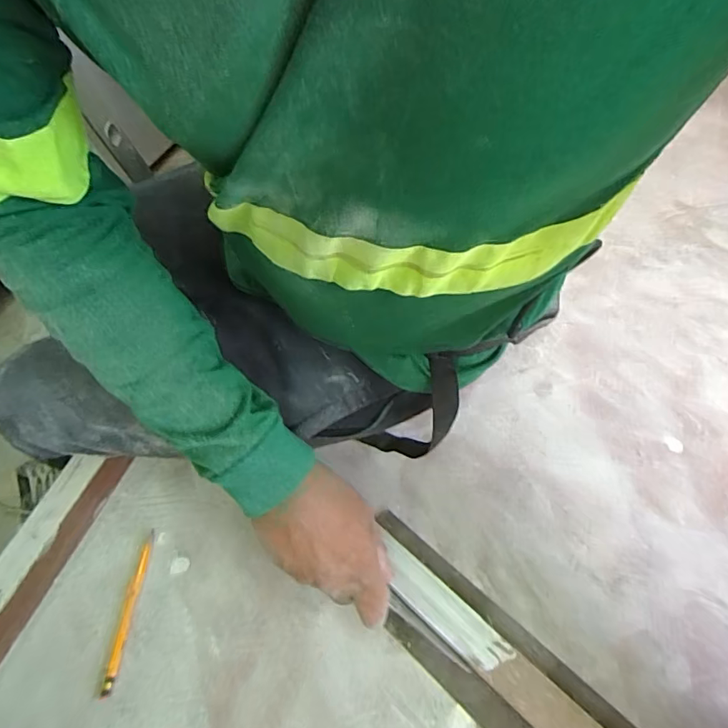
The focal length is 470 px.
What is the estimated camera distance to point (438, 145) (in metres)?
0.193

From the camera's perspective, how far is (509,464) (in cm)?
49.8

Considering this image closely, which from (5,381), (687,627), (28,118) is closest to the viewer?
(28,118)

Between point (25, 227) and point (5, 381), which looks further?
point (5, 381)

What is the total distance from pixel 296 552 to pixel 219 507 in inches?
6.39

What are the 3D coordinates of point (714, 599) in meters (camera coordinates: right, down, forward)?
(0.307, 0.206, 0.414)

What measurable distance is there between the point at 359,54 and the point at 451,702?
44.8 centimetres

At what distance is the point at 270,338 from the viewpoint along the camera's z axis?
425 millimetres

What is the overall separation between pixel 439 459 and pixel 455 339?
17.4 centimetres

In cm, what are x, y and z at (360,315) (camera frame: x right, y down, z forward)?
(-0.3, -3.5, 34.4)

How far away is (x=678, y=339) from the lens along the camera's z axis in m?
0.580

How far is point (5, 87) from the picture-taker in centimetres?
22.0

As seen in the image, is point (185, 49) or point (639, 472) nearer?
point (185, 49)

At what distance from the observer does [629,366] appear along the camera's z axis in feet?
1.835

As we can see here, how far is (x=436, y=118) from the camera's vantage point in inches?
7.19

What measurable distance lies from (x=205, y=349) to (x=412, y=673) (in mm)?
318

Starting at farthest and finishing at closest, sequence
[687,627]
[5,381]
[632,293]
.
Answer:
[632,293]
[5,381]
[687,627]

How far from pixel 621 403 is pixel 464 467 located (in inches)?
7.80

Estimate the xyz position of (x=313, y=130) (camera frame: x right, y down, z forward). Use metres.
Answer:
(-0.022, -0.102, 0.206)

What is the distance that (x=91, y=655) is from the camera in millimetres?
423

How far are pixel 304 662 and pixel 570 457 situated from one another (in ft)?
1.074

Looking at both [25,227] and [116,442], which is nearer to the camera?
[25,227]

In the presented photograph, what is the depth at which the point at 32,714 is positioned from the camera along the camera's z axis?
40.7 cm
